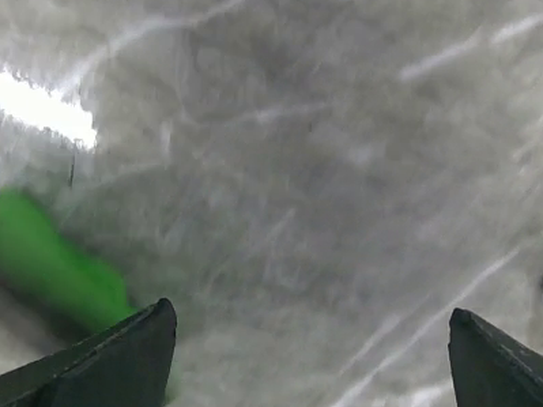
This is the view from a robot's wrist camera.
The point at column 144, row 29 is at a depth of 14.7 cm.
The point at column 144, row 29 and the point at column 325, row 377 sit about 13.4 cm from each other.
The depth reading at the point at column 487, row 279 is 18.8 cm.
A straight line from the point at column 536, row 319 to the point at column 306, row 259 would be 9.9 cm long.
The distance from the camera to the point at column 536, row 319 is 19.7 cm.
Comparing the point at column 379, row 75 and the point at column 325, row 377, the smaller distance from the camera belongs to the point at column 379, row 75.
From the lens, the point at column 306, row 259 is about 17.8 cm away.
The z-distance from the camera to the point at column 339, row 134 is 16.2 cm.
